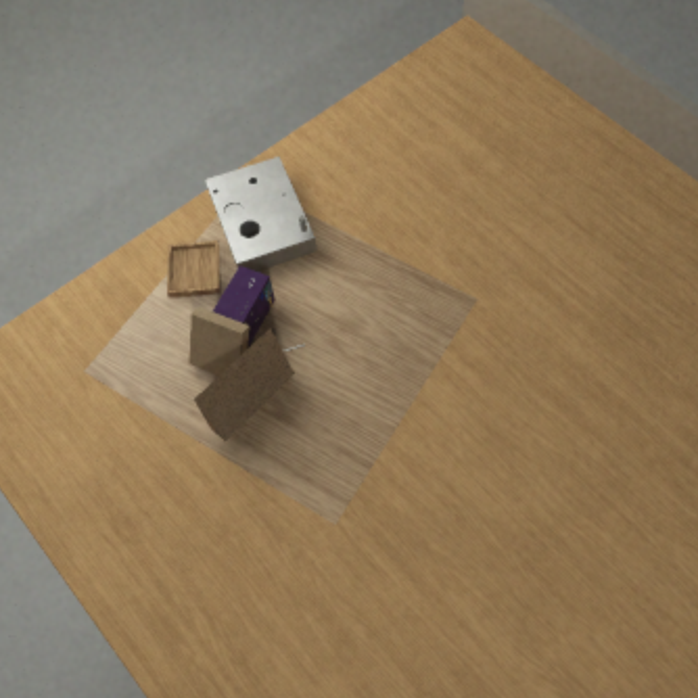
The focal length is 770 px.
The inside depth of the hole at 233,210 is 5 mm.
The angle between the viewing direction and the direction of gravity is 27°.
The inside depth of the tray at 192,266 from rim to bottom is 10 mm.
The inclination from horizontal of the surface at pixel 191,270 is 0°.
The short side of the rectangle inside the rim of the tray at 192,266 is 64 mm.
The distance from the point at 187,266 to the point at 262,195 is 153 mm.
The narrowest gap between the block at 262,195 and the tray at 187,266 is 13 mm.
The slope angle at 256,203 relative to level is 0°.
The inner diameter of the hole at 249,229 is 31 mm.
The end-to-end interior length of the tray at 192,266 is 75 mm.
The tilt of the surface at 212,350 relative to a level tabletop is 61°.
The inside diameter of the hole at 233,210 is 29 mm.
